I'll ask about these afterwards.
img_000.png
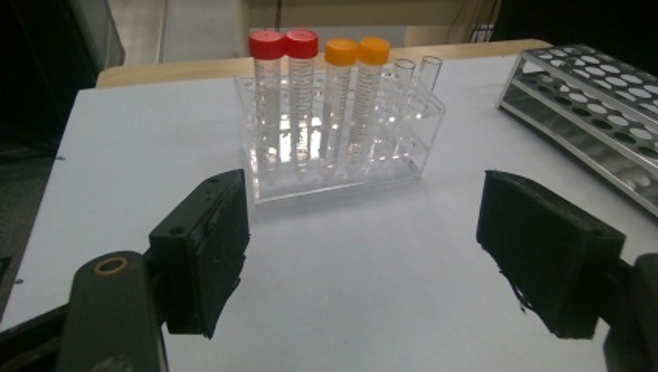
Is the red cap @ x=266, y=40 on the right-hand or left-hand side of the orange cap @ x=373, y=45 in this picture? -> left
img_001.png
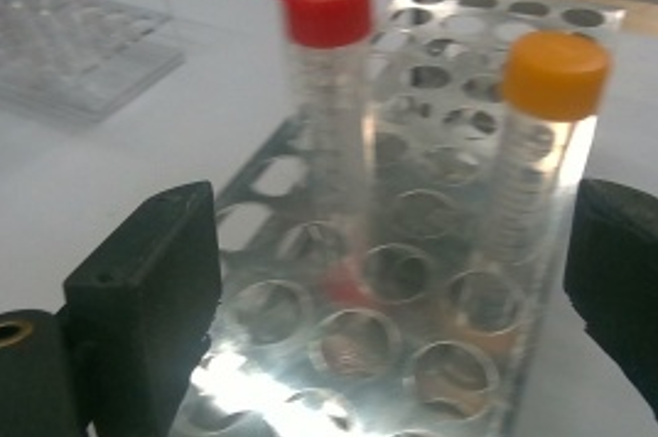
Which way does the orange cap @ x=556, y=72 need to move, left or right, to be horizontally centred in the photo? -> left
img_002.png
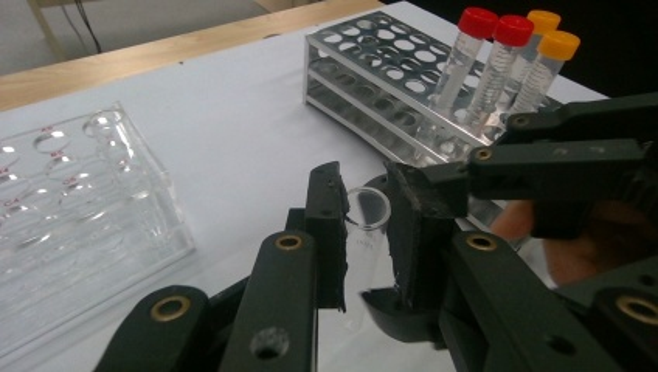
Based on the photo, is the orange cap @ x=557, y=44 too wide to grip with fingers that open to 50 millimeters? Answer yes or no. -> no
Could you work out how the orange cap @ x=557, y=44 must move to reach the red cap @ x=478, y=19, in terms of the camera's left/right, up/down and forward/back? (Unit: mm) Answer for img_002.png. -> 54 millimeters to the left, 10 millimeters up and 11 millimeters back
